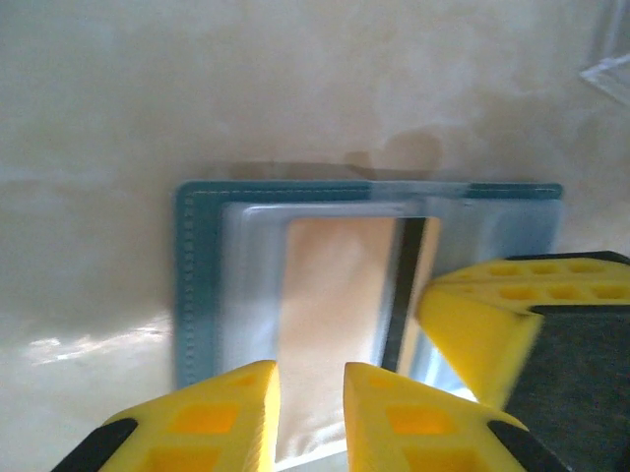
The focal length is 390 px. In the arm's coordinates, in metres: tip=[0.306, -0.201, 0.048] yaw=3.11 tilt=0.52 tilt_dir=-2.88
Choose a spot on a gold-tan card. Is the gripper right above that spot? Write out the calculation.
Gold-tan card: pixel (331, 294)
Spot straight below the gripper: (269, 329)
Error right in the image: about 0.020 m
Error up in the image: about 0.009 m
Image right, in the arm's axes = (cos(yaw), sin(yaw)) = (cos(3.11), sin(3.11)) = (-1.000, 0.032)
Image up, in the arm's axes = (-sin(yaw), cos(yaw)) = (-0.032, -1.000)
Move = error right * image right + error up * image up = 0.020 * (-1.000, 0.032) + 0.009 * (-0.032, -1.000) = (-0.020, -0.008) m
New position = tip + move = (0.306, -0.201) + (-0.020, -0.008) = (0.286, -0.209) m
Length of the move = sqrt((-0.020)^2 + (-0.008)^2) = 0.022 m
Lined up (within 0.02 m)? 0.022 >= 0.02, so no
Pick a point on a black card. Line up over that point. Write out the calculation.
Black card: pixel (408, 286)
Spot straight below the gripper: (269, 329)
Error right in the image: about 0.049 m
Error up in the image: about 0.007 m
Image right, in the arm's axes = (cos(yaw), sin(yaw)) = (cos(3.11), sin(3.11)) = (-1.000, 0.032)
Image up, in the arm's axes = (-sin(yaw), cos(yaw)) = (-0.032, -1.000)
Move = error right * image right + error up * image up = 0.049 * (-1.000, 0.032) + 0.007 * (-0.032, -1.000) = (-0.049, -0.005) m
New position = tip + move = (0.306, -0.201) + (-0.049, -0.005) = (0.257, -0.206) m
Length of the move = sqrt((-0.049)^2 + (-0.005)^2) = 0.049 m
Lined up before the move (within 0.02 m)? 0.049 >= 0.02, so no
